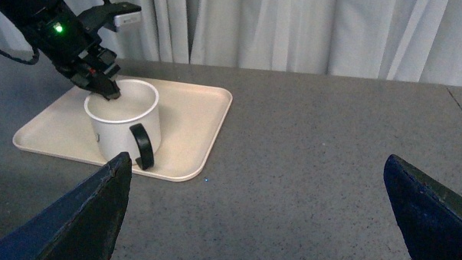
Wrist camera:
The mug at (x=124, y=121) lies roughly 31 cm from the fingertips.
